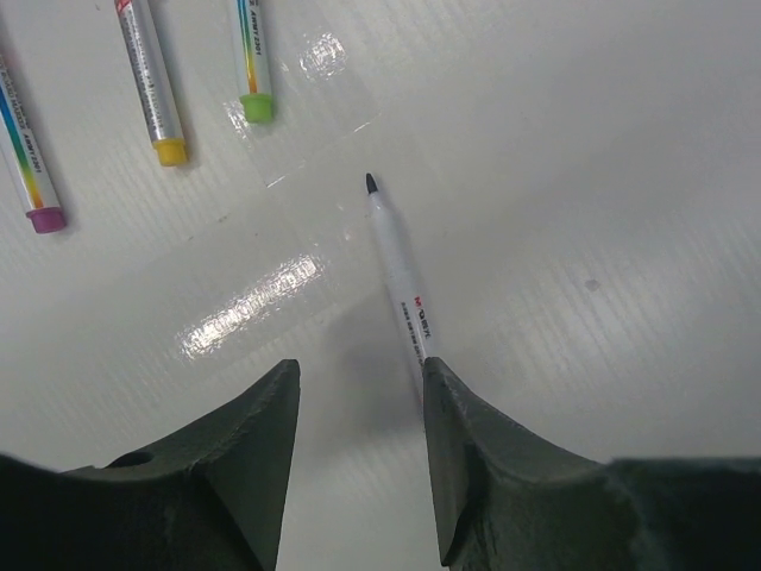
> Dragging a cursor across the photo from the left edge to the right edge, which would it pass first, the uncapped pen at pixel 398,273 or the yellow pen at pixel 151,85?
the yellow pen
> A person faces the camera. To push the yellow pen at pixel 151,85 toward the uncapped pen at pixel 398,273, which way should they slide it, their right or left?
left
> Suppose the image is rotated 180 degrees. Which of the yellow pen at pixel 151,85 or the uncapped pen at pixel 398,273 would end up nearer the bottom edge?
the yellow pen
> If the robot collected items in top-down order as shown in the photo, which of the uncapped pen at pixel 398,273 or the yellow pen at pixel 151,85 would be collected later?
the uncapped pen
